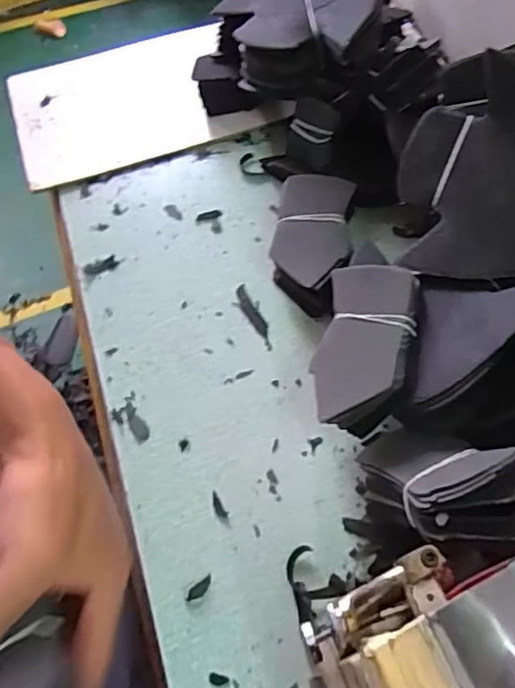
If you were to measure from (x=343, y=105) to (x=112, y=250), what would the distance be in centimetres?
29.3

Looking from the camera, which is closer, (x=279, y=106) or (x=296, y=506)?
(x=296, y=506)

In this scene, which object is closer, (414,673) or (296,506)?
(414,673)

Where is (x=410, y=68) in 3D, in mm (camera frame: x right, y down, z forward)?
(152, -276, 537)

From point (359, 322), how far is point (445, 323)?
0.073m

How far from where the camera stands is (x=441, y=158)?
506 mm

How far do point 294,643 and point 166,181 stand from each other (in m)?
0.466

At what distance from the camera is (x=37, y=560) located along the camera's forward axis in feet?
0.974

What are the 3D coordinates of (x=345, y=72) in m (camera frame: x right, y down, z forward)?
(0.097, -0.303, 0.602)

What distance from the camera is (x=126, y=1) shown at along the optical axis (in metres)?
1.925

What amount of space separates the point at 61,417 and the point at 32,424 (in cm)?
1.4

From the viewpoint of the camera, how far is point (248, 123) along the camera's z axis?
70.4 centimetres

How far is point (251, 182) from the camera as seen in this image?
0.666m

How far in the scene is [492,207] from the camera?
0.485 m

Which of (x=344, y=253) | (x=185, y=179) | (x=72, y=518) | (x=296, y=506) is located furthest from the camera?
(x=185, y=179)

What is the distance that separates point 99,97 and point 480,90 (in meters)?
0.485

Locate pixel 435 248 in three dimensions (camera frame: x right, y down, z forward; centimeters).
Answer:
(16.3, -9.0, 51.4)

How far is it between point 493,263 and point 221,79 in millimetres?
396

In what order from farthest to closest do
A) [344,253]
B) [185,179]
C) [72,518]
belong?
[185,179] > [344,253] > [72,518]

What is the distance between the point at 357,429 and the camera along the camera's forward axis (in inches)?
19.16

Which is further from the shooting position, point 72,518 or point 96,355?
point 96,355

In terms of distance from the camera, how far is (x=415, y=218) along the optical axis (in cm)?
61.9

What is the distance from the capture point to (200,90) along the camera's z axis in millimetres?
681
